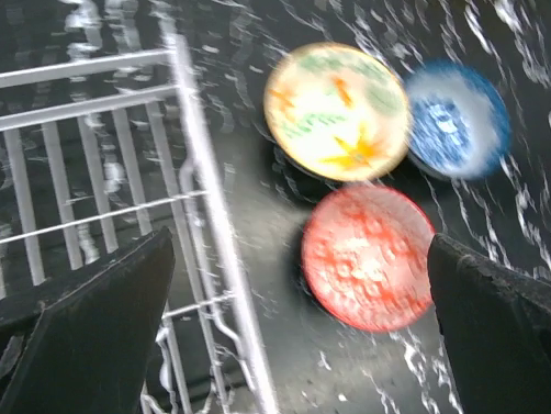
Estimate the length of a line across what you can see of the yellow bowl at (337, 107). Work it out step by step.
Physical span ≈ 12.4 cm
Edges: (265, 112), (409, 112)
Span in the image = 409 - 265 = 144 px
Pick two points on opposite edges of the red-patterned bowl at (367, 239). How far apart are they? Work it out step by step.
Physical span ≈ 11.6 cm
Edges: (363, 329), (370, 186)
Span in the image = sqrt((370 - 363)^2 + (329 - 186)^2) = 143 px
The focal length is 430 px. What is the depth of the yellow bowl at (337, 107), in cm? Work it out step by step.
Depth = focal length * physical span / span in the image = 430 * 12.4 / 144 = 37.0 cm
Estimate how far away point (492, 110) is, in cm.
42.0
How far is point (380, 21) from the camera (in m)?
0.475
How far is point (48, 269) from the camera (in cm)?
34.6
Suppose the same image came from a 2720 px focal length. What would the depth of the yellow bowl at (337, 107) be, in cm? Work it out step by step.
Depth = focal length * physical span / span in the image = 2720 * 12.4 / 144 = 234.2 cm
